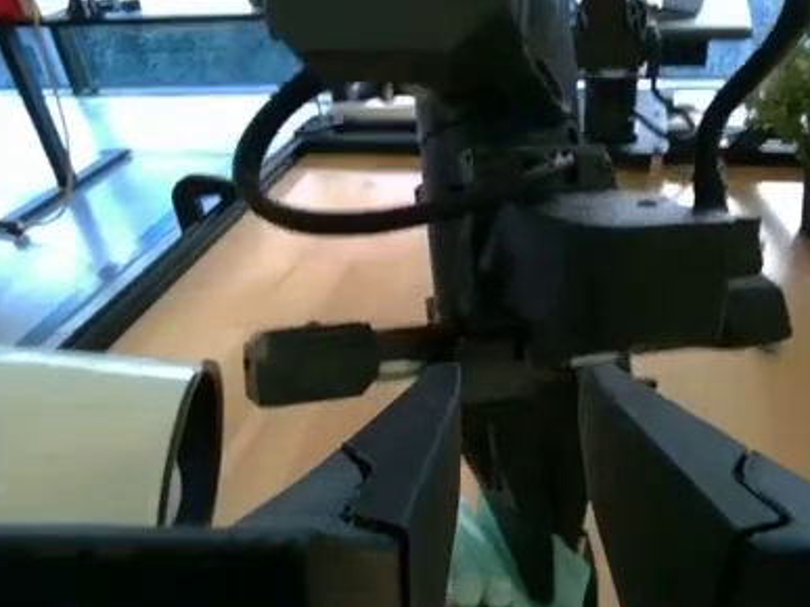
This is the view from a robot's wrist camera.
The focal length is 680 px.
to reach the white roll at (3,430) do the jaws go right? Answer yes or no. no
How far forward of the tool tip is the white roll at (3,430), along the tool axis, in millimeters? 110 millimeters
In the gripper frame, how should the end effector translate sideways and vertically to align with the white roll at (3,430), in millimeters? left by 170 millimeters, down by 76 millimeters
